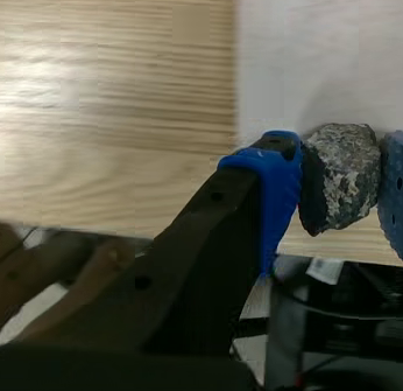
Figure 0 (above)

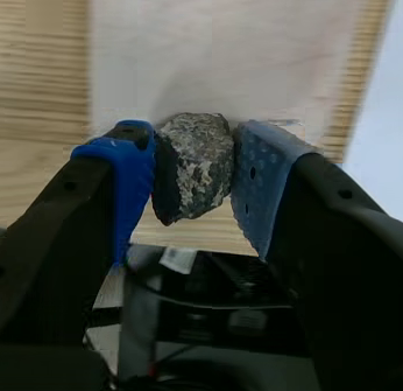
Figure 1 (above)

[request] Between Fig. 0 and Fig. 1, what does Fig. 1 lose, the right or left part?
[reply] Left.
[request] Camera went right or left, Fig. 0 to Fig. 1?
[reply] Right.
